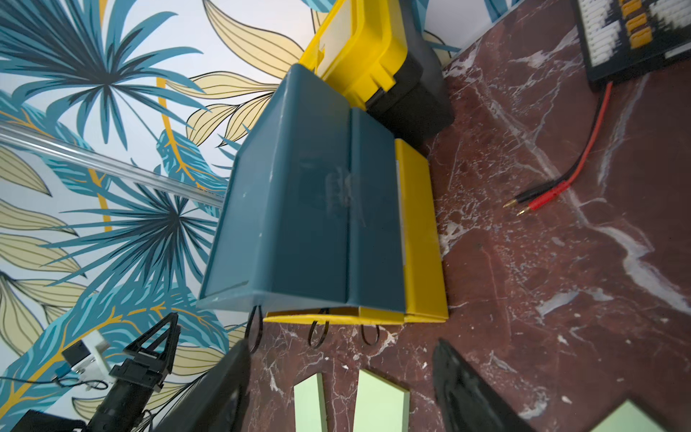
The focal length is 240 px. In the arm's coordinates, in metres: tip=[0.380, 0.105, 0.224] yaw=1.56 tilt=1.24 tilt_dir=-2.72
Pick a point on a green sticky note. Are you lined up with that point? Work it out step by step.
Green sticky note: pixel (382, 401)
Going straight down, the gripper lands at: (533, 369)
Error right in the picture ≈ -0.172 m
Error up in the picture ≈ -0.029 m
Picture right, in the arm's axes = (cos(yaw), sin(yaw)) = (cos(1.56), sin(1.56)) = (0.011, 1.000)
Picture up, in the arm's axes = (-sin(yaw), cos(yaw)) = (-1.000, 0.011)
Move = error right × picture right + error up × picture up = -0.172 × (0.011, 1.000) + (-0.029) × (-1.000, 0.011) = (0.027, -0.172) m
Target = tip + move = (0.380, 0.105) + (0.027, -0.172) = (0.407, -0.067) m
Distance to move = √(0.027² + (-0.172)²) = 0.174 m
Lined up (within 0.02 m)? 0.174 ≥ 0.02, so no
